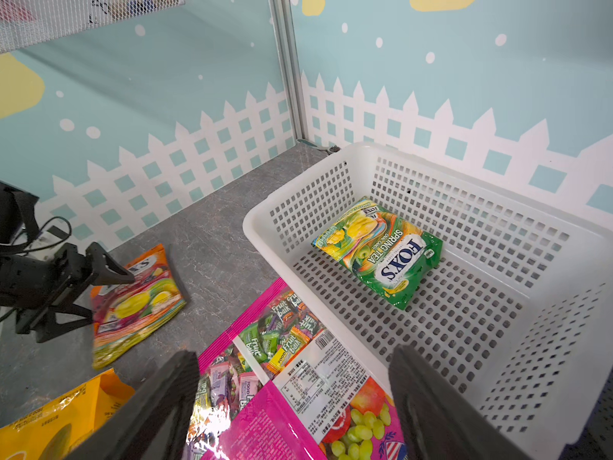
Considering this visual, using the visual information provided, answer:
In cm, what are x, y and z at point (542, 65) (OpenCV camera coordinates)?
(27.4, -17.8, 30.9)

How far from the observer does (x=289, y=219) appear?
41.3 centimetres

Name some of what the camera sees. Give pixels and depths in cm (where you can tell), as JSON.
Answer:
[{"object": "basket", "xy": [449, 166]}, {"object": "green-yellow bag", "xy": [381, 250], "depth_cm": 39.5}, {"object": "big magenta bag", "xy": [262, 430], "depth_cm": 24.7}]

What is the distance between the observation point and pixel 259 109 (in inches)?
25.31

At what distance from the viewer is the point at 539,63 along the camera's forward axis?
31.1cm

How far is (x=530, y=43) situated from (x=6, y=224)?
0.628m

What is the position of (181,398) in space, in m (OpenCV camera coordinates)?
(-0.042, 0.052, 0.085)

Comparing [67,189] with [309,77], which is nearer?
[67,189]

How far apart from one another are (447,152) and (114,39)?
1.966ft

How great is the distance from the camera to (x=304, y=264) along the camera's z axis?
0.428 metres

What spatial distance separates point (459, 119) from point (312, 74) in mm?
352

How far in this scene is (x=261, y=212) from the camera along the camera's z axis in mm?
374

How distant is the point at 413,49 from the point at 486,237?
289 mm

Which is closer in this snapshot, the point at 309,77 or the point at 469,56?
the point at 469,56

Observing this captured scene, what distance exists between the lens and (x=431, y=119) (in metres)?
0.444

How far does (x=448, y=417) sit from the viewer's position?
0.236 feet

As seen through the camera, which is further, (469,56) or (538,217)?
(469,56)

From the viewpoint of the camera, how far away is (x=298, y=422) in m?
0.251
